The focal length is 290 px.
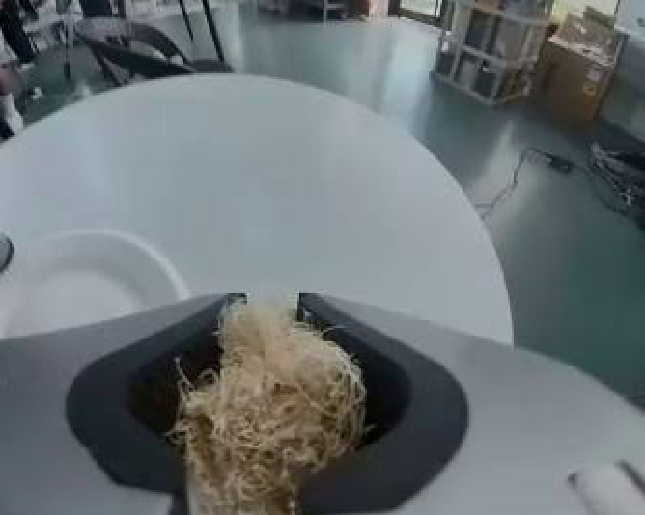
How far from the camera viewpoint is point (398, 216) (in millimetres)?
225

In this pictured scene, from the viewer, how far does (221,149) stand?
0.248m

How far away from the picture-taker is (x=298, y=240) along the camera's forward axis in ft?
0.685

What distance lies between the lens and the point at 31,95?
4.706 ft

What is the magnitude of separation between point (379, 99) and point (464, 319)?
1830mm

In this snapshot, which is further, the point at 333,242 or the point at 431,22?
the point at 431,22

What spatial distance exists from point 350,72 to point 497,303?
7.281 ft

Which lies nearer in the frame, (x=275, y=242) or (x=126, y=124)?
(x=275, y=242)

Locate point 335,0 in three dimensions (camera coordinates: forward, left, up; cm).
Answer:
(259.8, -27.1, 298.0)

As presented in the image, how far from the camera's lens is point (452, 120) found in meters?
1.561

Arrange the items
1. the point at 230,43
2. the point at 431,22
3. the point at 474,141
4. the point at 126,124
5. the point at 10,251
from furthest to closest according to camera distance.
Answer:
the point at 431,22
the point at 230,43
the point at 474,141
the point at 126,124
the point at 10,251

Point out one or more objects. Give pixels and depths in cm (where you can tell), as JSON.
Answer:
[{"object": "plate", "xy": [72, 280], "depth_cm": 17.2}, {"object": "scrubber", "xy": [271, 415]}]

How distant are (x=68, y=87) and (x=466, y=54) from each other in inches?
125.90

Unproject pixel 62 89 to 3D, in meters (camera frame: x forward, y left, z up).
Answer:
(1.579, 2.193, 1.256)

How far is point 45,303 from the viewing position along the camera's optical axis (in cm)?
16.1

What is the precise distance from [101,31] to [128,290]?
982 mm

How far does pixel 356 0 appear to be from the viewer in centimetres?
263.0

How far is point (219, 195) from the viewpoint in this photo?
222 mm
